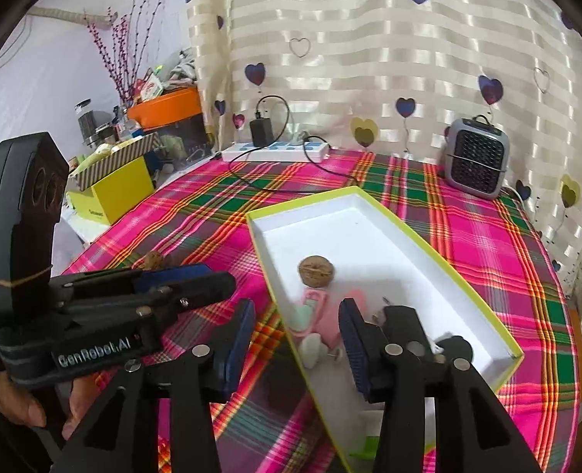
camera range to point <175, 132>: 0.523 m.
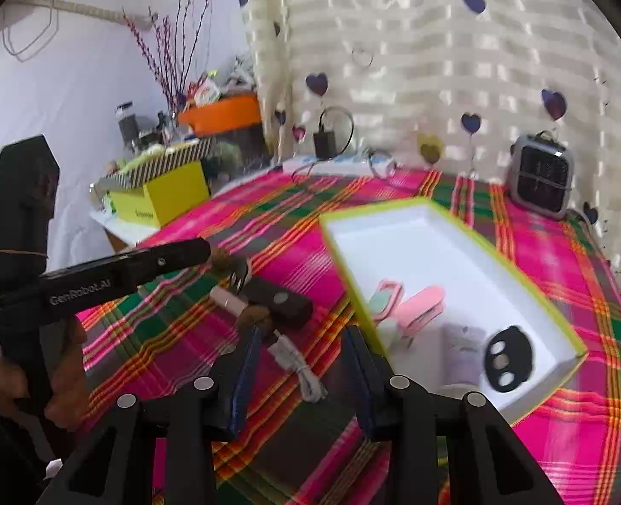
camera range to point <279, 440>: 0.136 m.
